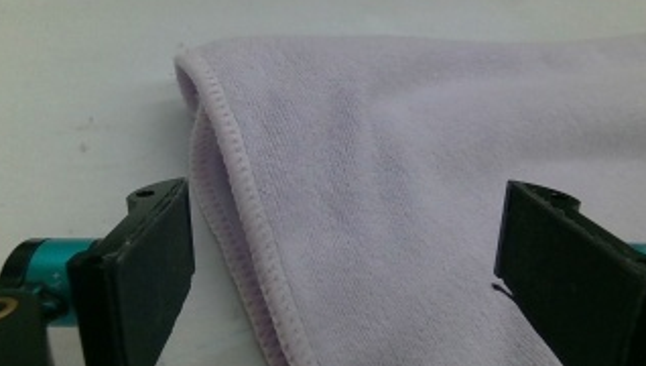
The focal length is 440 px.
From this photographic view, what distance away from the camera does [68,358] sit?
0.280 ft

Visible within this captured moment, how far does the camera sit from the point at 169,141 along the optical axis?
146mm

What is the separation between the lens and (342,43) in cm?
16.8

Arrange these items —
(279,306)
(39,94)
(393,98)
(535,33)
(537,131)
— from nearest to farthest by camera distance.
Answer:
1. (279,306)
2. (39,94)
3. (393,98)
4. (537,131)
5. (535,33)

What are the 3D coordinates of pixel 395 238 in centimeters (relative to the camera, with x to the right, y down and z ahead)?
(2.2, 1.8, 13.9)

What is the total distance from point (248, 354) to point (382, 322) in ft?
0.119

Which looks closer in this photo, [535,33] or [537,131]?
[537,131]

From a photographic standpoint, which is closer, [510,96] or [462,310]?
[462,310]

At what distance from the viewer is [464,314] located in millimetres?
119

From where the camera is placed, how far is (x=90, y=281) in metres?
0.061

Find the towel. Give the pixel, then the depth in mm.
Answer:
(439, 216), 147 mm

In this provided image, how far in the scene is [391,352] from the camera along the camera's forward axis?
12.0 cm

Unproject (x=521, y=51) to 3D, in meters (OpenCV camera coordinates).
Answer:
(0.096, -0.064, 0.218)

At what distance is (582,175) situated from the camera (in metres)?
0.194

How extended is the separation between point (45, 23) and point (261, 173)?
11.4cm

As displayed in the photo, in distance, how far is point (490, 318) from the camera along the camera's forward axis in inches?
4.78

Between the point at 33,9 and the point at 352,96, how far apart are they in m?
0.127

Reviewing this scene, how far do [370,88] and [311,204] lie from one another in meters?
0.063
